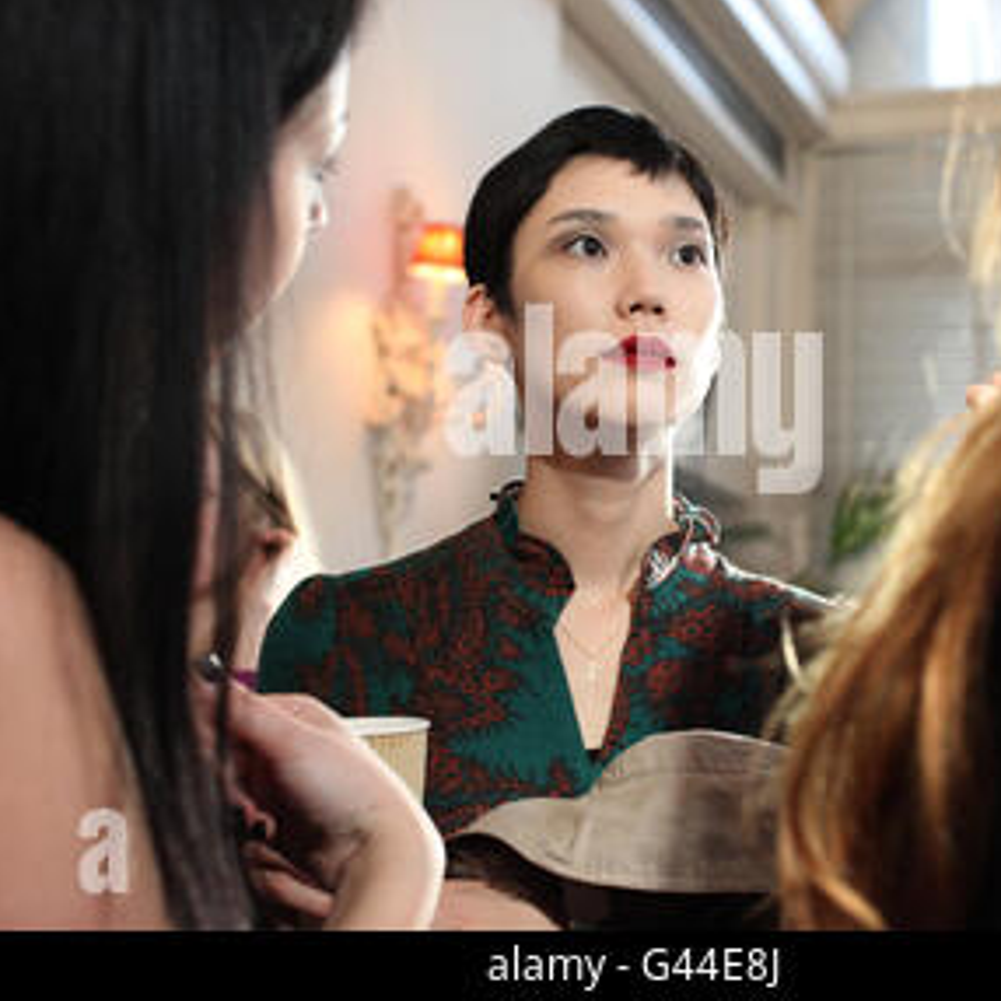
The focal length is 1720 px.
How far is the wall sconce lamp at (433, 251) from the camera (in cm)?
327.9
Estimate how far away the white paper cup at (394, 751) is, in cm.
93.7
